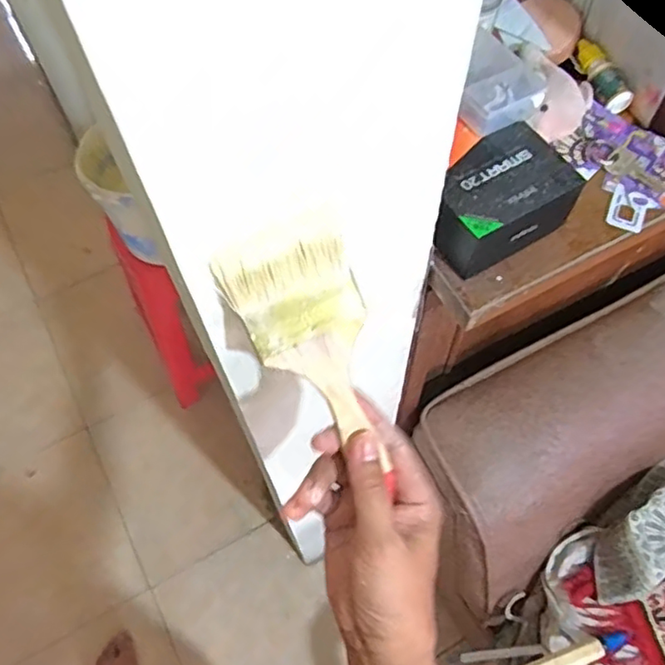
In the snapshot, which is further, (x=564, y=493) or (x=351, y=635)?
(x=564, y=493)

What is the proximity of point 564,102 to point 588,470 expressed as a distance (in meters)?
0.44

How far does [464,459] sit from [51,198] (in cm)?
150.6

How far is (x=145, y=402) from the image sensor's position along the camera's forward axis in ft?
4.67

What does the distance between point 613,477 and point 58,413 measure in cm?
119.0

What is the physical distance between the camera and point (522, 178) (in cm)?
42.4

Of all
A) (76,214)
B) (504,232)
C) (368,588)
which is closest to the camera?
(368,588)

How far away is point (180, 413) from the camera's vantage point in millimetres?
1395

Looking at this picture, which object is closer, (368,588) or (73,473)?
(368,588)

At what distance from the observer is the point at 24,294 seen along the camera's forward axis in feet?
5.41

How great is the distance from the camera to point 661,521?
0.76 m

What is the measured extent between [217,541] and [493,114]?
110.8 centimetres

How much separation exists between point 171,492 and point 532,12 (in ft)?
3.78

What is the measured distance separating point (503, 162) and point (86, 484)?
4.027 ft

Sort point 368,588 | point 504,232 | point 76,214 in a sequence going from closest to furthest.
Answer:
point 368,588 → point 504,232 → point 76,214

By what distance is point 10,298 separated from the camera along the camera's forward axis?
1.64 meters

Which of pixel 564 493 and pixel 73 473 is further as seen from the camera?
pixel 73 473

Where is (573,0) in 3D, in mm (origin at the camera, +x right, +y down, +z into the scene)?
(212, -292, 535)

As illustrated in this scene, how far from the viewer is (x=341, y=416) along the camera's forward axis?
36.7 cm

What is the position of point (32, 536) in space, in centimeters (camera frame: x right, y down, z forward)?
(-64.3, 43.8, 130.8)

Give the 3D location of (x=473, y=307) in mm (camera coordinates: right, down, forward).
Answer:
(101, -18, 435)

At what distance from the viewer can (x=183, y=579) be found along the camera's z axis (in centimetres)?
125.7

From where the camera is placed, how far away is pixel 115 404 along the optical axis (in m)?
1.43
